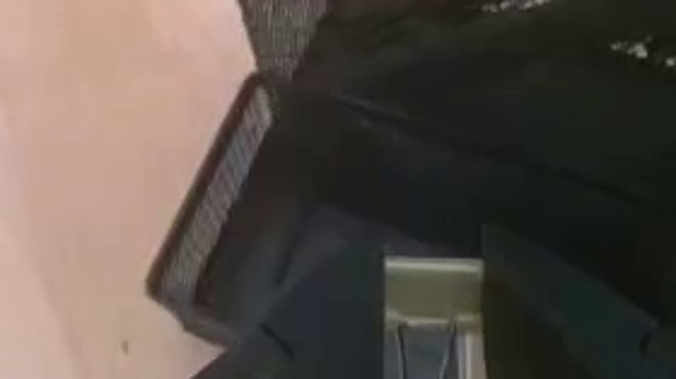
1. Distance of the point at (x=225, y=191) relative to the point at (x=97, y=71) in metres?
0.057
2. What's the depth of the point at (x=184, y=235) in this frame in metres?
0.181
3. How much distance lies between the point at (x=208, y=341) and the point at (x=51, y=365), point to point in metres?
0.036
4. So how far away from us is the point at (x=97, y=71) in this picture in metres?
0.215
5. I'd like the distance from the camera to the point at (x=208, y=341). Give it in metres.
0.185
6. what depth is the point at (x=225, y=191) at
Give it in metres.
0.189
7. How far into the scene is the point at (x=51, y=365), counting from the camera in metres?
0.186
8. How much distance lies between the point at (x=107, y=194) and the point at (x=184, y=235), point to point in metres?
0.033
